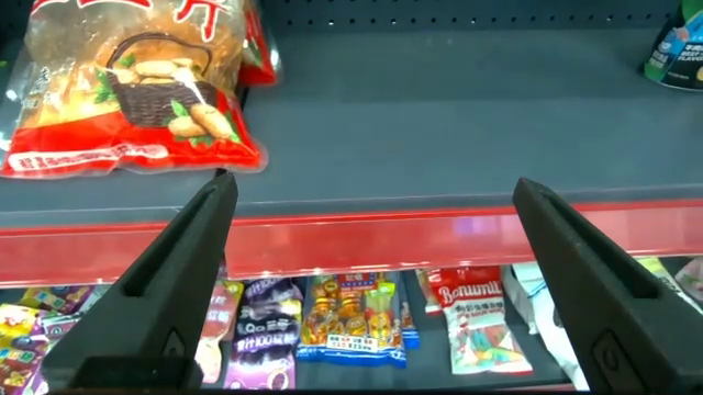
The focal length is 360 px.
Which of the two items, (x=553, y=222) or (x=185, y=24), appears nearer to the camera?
(x=553, y=222)

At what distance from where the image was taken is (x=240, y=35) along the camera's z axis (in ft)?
0.913

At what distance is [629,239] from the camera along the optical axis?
0.790 ft

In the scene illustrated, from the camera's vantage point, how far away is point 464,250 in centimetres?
23.6

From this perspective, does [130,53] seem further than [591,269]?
Yes

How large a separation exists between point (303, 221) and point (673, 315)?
177mm

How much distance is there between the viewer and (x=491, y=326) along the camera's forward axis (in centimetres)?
56.3

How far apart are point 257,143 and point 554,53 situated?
0.346 meters

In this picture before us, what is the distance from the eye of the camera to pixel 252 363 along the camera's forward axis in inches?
21.01

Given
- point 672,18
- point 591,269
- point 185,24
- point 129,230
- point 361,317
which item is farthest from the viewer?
point 361,317

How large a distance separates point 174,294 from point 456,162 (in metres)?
0.218

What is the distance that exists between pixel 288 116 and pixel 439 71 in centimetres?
16.7

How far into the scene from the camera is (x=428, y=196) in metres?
0.231

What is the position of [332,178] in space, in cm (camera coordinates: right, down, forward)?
(-1.3, -1.8, 24.5)

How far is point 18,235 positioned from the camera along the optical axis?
21.6cm

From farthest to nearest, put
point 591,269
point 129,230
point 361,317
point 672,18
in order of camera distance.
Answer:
1. point 361,317
2. point 672,18
3. point 129,230
4. point 591,269

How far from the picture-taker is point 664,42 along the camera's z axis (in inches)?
13.28

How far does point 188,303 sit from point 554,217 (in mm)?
101

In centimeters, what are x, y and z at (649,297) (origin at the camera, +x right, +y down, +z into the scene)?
(6.6, 2.0, 8.0)

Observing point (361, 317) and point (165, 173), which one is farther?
point (361, 317)

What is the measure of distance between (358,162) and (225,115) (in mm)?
97

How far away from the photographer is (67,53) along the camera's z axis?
23.7 cm

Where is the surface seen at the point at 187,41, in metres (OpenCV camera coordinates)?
(-0.115, -0.116, 0.251)
